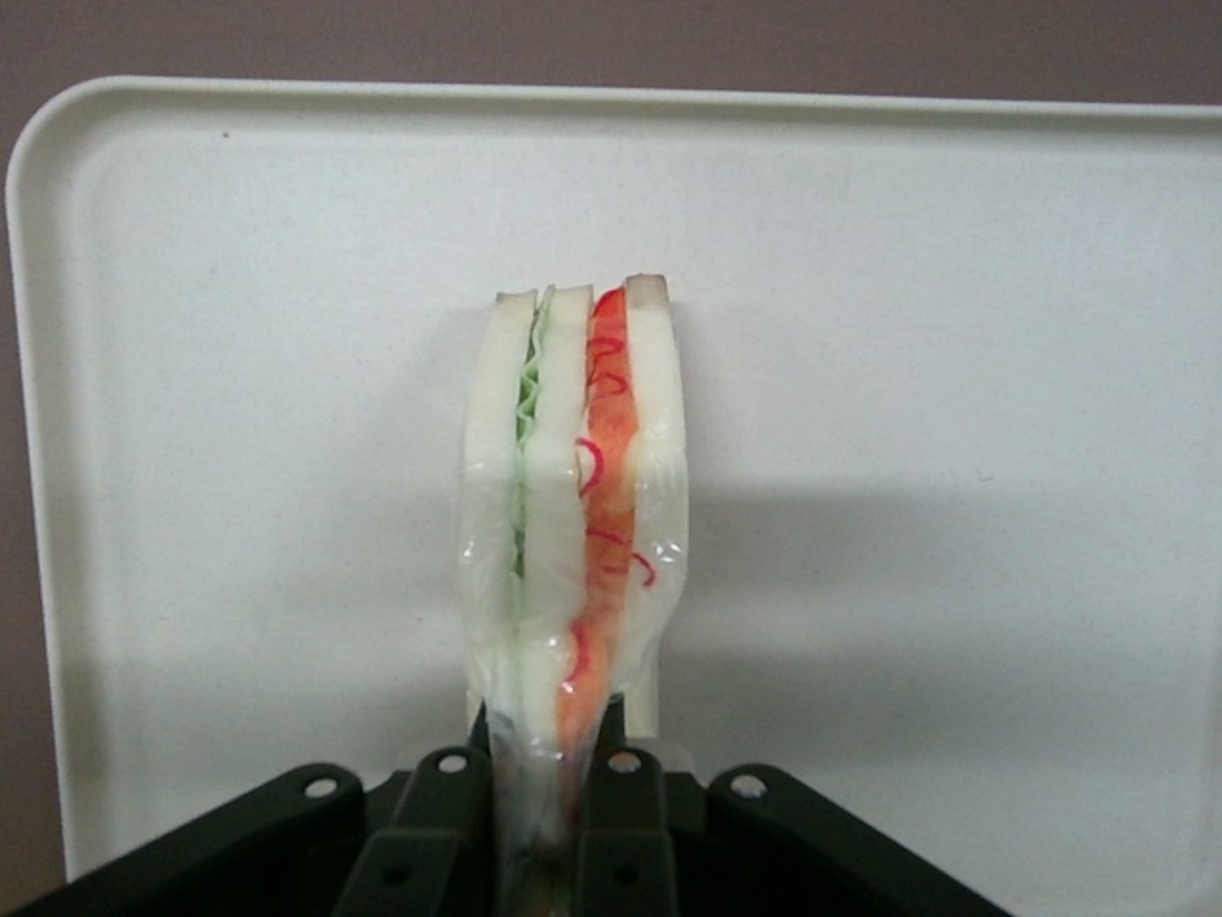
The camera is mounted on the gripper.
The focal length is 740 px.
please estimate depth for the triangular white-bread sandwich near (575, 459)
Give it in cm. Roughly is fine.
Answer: Approximately 14 cm.
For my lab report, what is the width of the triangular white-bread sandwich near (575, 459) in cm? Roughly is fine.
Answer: Approximately 4 cm.
